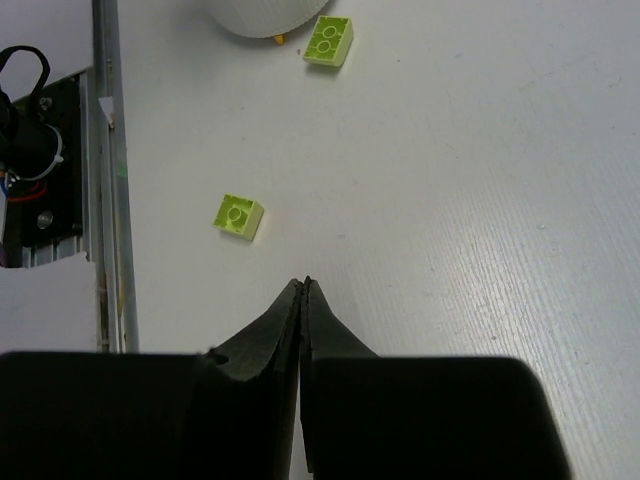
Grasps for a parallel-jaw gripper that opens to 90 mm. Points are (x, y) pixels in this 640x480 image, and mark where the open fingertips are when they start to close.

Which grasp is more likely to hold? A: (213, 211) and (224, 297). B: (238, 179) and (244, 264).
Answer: B

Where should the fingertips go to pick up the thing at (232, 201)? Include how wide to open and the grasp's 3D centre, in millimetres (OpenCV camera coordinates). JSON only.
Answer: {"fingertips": [[223, 256], [259, 184]], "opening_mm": 73, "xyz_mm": [-70, -23, 351]}

